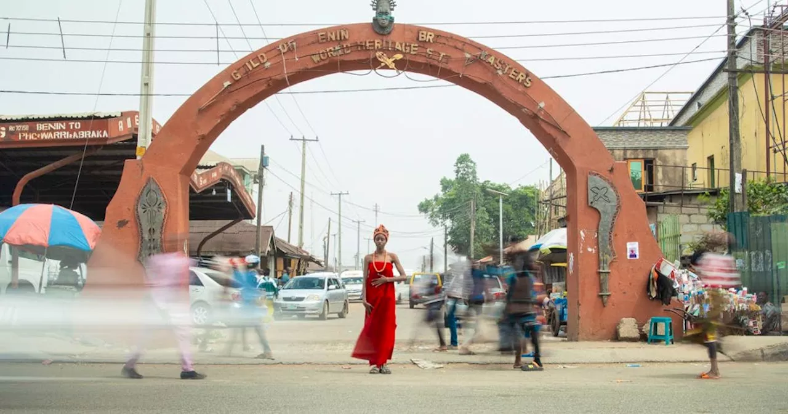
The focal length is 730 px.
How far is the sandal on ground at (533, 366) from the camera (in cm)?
1006.2
